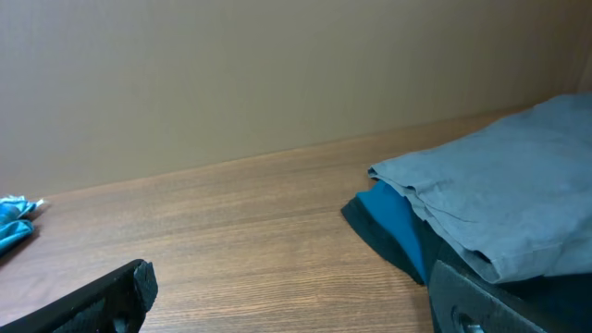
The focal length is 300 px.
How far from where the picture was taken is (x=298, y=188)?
491 millimetres

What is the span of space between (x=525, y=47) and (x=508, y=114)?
0.118 meters

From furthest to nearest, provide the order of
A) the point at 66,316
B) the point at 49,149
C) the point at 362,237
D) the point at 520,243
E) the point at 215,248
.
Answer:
the point at 49,149 > the point at 215,248 > the point at 362,237 > the point at 520,243 > the point at 66,316

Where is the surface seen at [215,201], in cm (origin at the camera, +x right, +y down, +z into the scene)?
(-13.1, 6.1, 51.1)

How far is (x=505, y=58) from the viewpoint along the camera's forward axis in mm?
538

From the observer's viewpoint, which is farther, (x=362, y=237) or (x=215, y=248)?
(x=215, y=248)

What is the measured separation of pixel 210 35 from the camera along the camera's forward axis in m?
0.523

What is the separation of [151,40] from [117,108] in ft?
0.523

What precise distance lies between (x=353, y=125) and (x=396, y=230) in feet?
1.037

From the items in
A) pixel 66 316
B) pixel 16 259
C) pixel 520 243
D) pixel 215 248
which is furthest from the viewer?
pixel 16 259

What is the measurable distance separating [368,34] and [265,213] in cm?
35.2

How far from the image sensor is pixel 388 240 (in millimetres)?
328

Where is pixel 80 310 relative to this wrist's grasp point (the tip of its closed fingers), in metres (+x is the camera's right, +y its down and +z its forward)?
(-0.046, -0.004, -0.031)

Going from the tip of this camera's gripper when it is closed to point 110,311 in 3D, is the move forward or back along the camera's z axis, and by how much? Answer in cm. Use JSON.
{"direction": "back", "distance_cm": 2.0}

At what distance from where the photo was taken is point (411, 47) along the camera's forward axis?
530 mm

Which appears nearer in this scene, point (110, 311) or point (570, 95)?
point (110, 311)

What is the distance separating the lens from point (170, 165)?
0.656 meters

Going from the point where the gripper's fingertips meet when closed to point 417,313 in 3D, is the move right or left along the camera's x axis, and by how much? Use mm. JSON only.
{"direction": "right", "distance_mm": 111}

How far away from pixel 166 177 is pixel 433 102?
22.36 inches

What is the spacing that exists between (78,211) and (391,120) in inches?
25.58

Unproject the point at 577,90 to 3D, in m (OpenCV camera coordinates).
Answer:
(0.540, -0.143, 0.565)

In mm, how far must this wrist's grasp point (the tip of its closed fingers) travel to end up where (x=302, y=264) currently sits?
264

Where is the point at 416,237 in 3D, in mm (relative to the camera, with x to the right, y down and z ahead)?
(130, 75, 314)

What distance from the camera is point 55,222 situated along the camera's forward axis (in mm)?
571

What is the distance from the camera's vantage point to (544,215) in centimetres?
25.4

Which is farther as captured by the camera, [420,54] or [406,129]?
[406,129]

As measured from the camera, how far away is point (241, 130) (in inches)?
24.19
